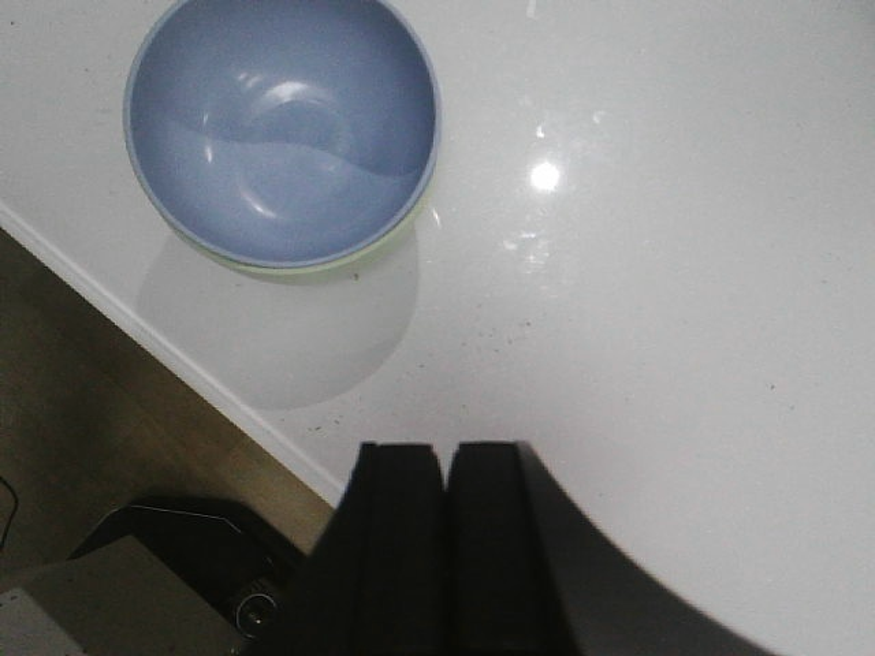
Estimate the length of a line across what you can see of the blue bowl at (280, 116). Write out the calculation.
True size: about 13.3 cm
Opposite edges: (126, 134), (436, 134)
Size in the image = 436 - 126 = 310 px
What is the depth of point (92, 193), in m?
0.36
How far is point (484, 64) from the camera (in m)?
0.40
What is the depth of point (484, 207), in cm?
36.1
